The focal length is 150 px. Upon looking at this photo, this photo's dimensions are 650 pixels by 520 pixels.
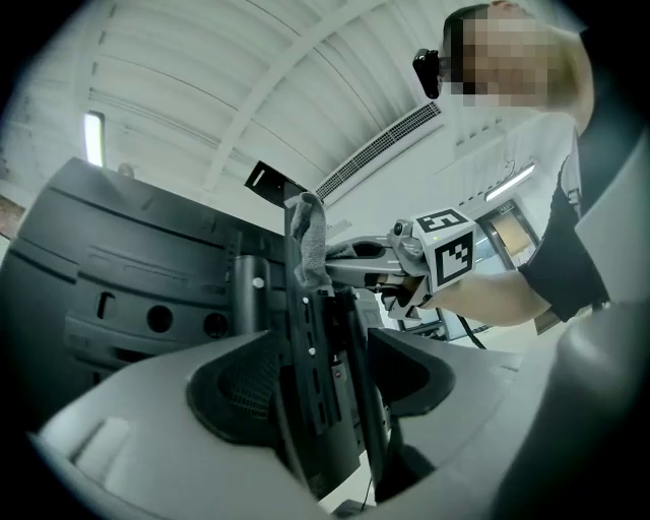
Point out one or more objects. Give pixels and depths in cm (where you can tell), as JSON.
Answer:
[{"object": "post", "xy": [315, 406]}, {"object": "cloth", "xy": [308, 239], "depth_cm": 15.6}]

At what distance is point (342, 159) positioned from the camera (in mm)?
1473

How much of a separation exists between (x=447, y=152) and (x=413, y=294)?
1840mm

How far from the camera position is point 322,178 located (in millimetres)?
1641

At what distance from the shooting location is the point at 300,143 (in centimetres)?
124.2

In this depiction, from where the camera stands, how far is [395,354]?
2.38 inches

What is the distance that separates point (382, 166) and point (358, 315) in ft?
4.851

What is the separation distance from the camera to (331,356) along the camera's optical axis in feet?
0.884

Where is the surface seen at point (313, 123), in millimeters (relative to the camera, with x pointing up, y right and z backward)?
(1161, -94, -1093)

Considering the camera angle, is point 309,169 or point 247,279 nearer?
point 247,279

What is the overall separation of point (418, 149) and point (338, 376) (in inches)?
67.30

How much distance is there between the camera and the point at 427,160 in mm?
1221

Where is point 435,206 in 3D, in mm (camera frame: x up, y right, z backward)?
(931, 2081, -2445)

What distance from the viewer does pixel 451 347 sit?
47 mm

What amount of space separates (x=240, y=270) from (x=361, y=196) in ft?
5.362

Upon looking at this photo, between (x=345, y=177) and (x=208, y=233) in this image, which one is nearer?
(x=208, y=233)

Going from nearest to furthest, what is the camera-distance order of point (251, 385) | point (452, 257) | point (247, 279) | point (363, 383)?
point (251, 385), point (452, 257), point (247, 279), point (363, 383)

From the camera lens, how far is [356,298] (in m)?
0.320
